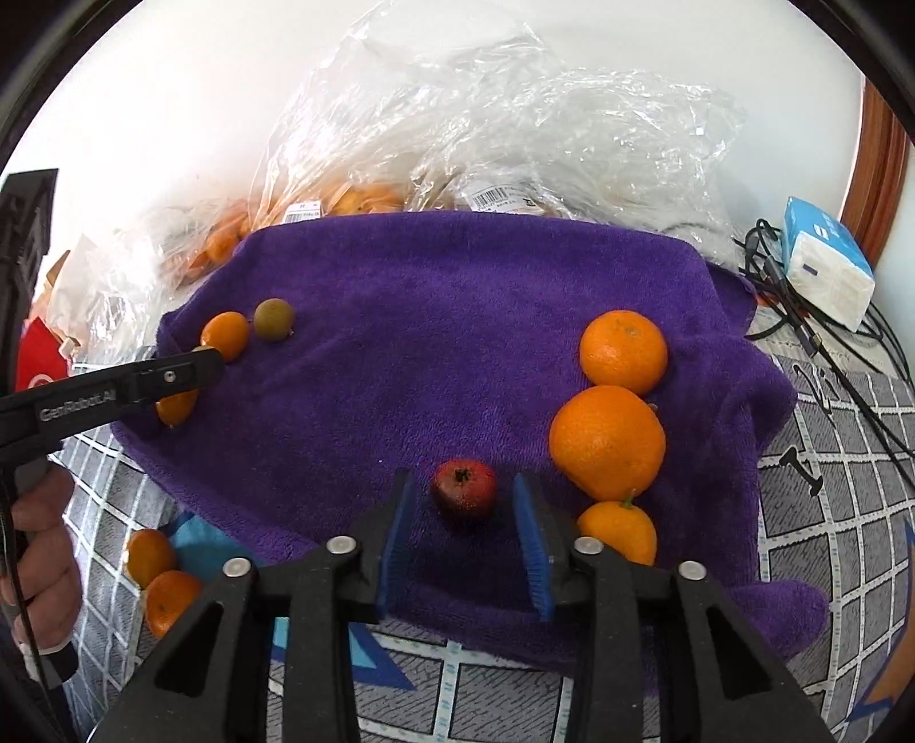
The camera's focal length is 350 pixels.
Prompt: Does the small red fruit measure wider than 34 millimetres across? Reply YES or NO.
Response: NO

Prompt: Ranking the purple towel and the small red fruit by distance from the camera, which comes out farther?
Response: Of the two, the purple towel and the small red fruit, the farther is the purple towel.

